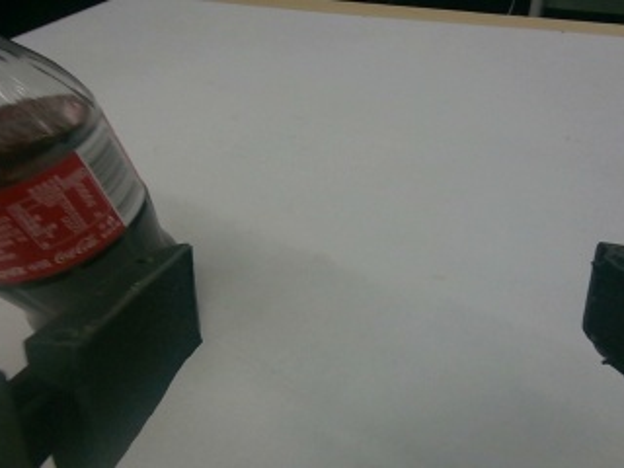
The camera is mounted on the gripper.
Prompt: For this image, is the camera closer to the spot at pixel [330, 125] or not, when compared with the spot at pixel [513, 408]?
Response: No

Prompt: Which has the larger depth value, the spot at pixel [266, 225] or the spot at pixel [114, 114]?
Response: spot at pixel [114, 114]

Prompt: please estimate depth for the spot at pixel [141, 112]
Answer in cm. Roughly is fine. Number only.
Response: 42

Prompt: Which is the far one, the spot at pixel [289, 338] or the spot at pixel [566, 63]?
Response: spot at pixel [566, 63]

